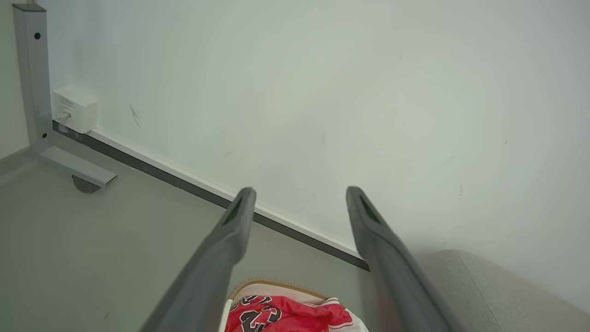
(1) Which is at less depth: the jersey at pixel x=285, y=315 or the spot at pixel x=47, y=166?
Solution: That would be the jersey at pixel x=285, y=315.
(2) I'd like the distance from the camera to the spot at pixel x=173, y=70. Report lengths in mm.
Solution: The spot at pixel x=173, y=70 sits about 532mm away.
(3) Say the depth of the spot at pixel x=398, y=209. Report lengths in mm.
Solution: It's roughly 693mm from the lens.
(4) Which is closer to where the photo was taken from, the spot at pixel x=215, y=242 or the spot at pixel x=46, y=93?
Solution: Closer: the spot at pixel x=215, y=242
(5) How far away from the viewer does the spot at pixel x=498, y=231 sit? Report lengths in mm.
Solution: Close to 704mm.
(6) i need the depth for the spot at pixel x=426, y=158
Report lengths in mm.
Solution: Around 594mm.
